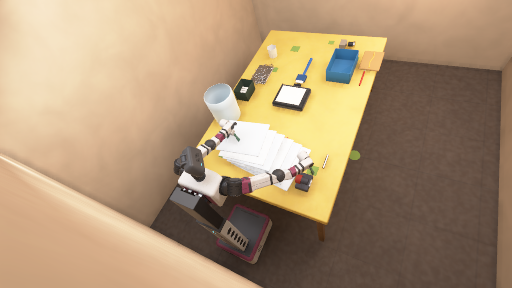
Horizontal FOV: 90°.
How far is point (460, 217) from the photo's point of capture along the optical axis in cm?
221.9

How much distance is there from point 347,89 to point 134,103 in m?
1.919

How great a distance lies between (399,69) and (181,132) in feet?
9.169

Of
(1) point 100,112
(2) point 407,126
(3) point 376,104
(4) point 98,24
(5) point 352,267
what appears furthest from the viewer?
(3) point 376,104

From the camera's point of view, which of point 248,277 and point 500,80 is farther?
point 500,80

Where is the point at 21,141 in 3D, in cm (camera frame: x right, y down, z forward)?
(-149.0, -1.6, 164.3)

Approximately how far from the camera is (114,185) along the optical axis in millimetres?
2328

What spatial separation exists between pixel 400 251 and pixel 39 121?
9.479 feet

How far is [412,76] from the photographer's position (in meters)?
3.154

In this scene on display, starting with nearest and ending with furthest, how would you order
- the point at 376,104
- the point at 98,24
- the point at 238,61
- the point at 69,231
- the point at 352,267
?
the point at 69,231
the point at 98,24
the point at 352,267
the point at 376,104
the point at 238,61

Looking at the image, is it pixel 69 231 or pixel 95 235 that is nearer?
pixel 69 231

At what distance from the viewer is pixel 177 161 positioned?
1.663 metres

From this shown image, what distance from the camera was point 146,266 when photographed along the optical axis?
22.7 cm

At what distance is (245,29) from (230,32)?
37.6 cm

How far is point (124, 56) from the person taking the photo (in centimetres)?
211.5

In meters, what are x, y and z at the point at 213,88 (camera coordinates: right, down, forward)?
(-0.389, -0.509, 2.370)

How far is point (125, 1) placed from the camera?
6.603 ft

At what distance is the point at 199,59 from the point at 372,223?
8.033 ft

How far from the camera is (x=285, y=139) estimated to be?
215.3 centimetres

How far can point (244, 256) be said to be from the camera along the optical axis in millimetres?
2223

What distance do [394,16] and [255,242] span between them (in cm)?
286.6

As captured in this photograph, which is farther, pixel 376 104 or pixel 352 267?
pixel 376 104

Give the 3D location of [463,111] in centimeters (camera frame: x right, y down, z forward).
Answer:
(220.4, -34.5, 274.7)
